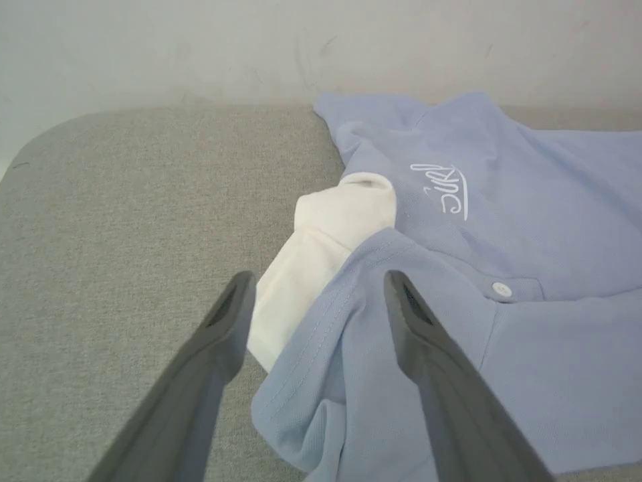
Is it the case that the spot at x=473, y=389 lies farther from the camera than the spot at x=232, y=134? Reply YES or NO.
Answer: NO.
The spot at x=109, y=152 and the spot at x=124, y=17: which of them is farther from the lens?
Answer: spot at x=124, y=17
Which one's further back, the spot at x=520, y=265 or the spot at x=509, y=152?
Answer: spot at x=509, y=152
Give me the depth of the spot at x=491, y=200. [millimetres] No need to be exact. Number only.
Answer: 263
